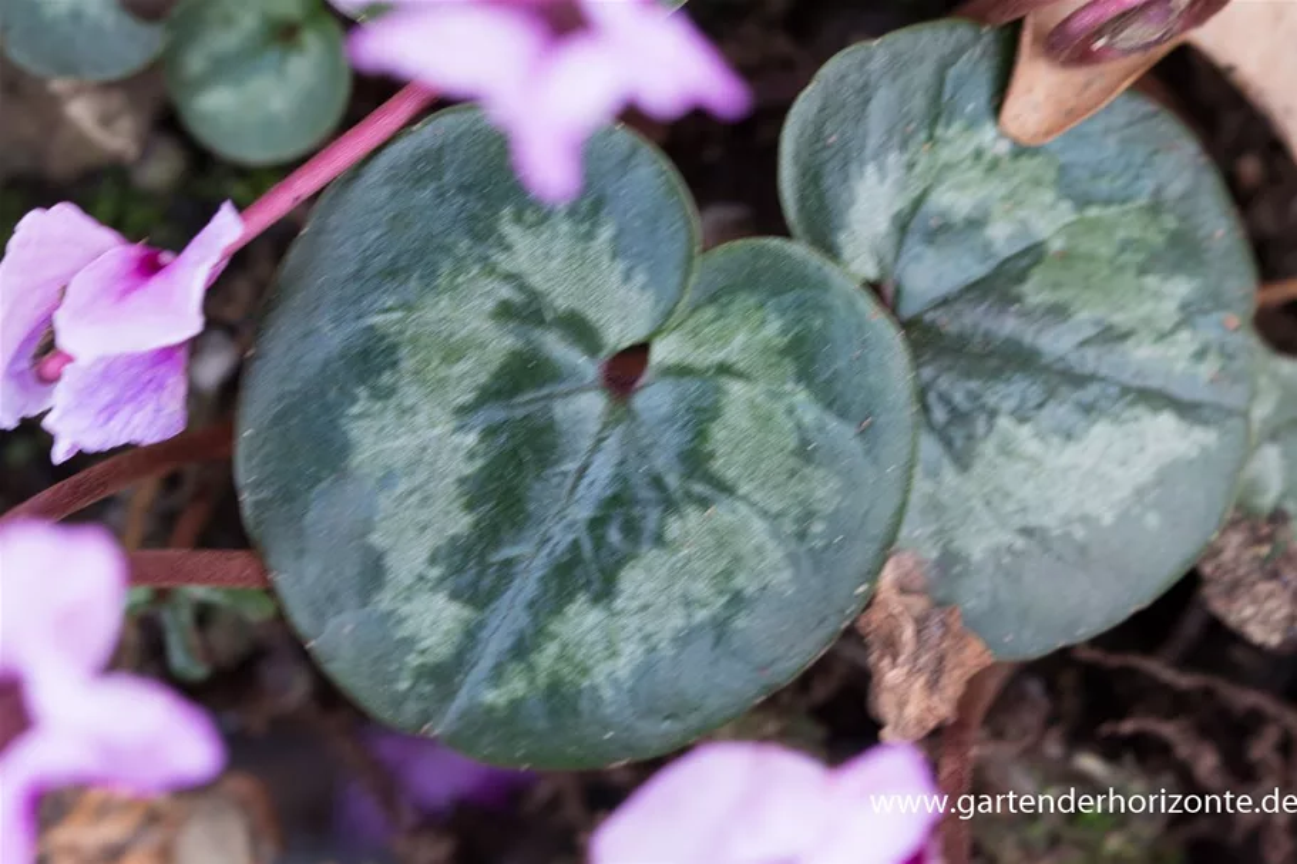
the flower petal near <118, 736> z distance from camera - 10.1 cm
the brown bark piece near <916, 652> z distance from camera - 13.2 cm
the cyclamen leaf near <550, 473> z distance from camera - 12.7 cm
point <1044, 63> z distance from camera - 13.2 cm
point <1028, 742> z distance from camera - 16.4 cm
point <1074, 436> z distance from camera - 13.6 cm
